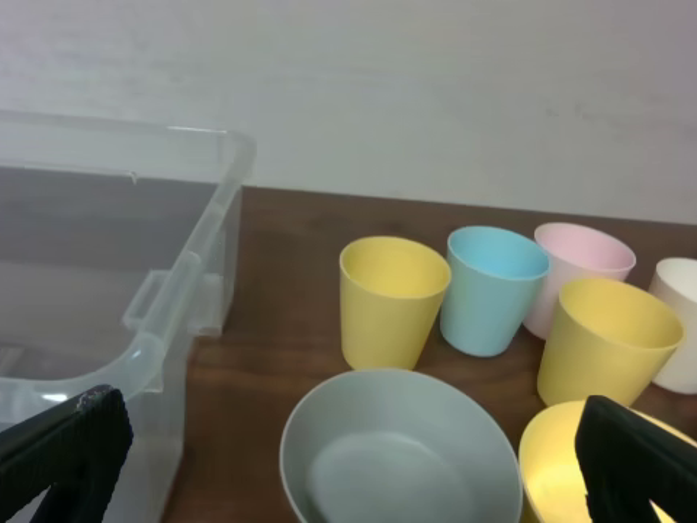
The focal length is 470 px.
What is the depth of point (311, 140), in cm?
56.5
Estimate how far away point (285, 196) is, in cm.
59.1
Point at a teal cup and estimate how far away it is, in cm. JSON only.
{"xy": [503, 299], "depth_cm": 32.8}
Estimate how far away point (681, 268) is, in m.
0.358
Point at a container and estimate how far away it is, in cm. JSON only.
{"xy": [64, 217], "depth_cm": 37.3}
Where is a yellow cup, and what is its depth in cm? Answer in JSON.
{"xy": [394, 269], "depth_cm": 35.0}
